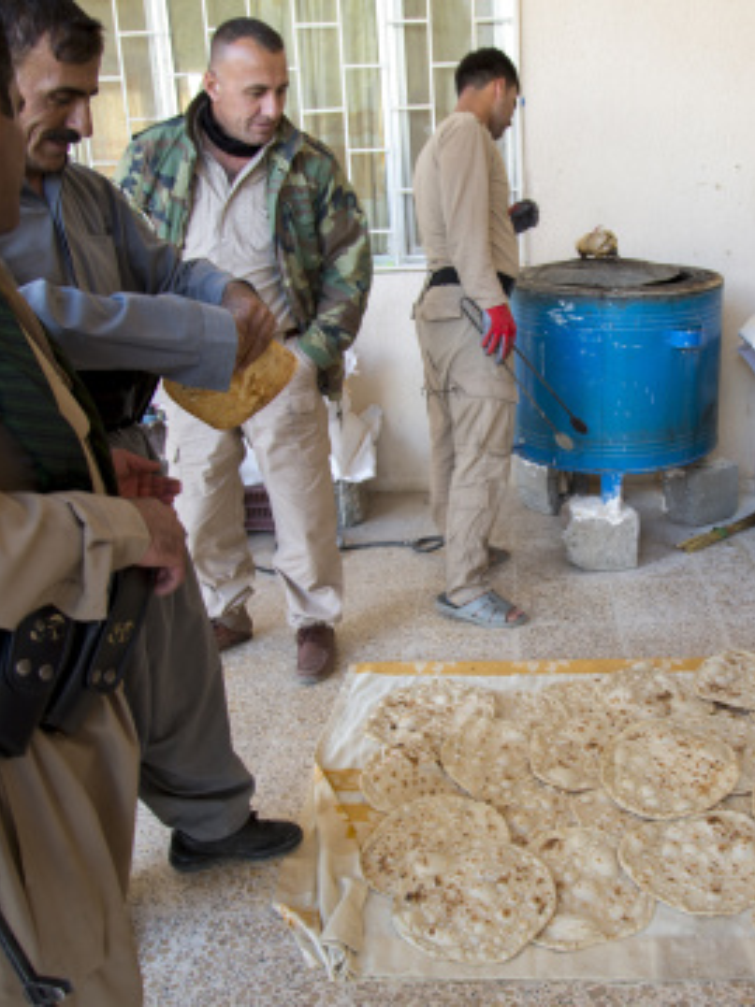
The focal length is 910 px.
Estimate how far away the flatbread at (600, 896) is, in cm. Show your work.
Endpoints: (577, 826), (577, 950)
Physical size ≈ 26.0 cm
Size in pixels = 950 − 826 = 124 px
Depth = focal length × physical size ÷ size in pixels = 910 × 26.0 ÷ 124 = 190.8 cm
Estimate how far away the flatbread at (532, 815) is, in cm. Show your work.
Endpoints: (509, 832), (570, 796)
Physical size ≈ 16.7 cm
Size in pixels = √((570 − 509)² + (832 − 796)²) = 71 px
Depth = focal length × physical size ÷ size in pixels = 910 × 16.7 ÷ 71 = 214.0 cm
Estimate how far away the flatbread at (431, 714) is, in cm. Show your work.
Endpoints: (374, 706), (493, 717)
Physical size ≈ 33.0 cm
Size in pixels = √((493 − 374)² + (717 − 706)²) = 120 px
Depth = focal length × physical size ÷ size in pixels = 910 × 33.0 ÷ 120 = 250.2 cm
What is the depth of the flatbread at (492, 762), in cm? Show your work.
Endpoints: (440, 761), (529, 761)
Physical size ≈ 22.7 cm
Size in pixels = 529 − 440 = 89 px
Depth = focal length × physical size ÷ size in pixels = 910 × 22.7 ÷ 89 = 232.1 cm
